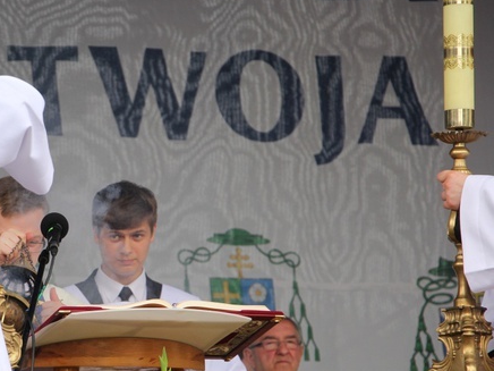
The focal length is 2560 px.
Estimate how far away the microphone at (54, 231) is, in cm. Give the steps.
Edges: (54, 212), (54, 257)
Actual size across the view ~ 12.1 cm
Size in the image = 257 - 212 = 45 px
Distance from the camera = focal length * actual size / size in the image = 2560 * 12.1 / 45 = 688.4 cm
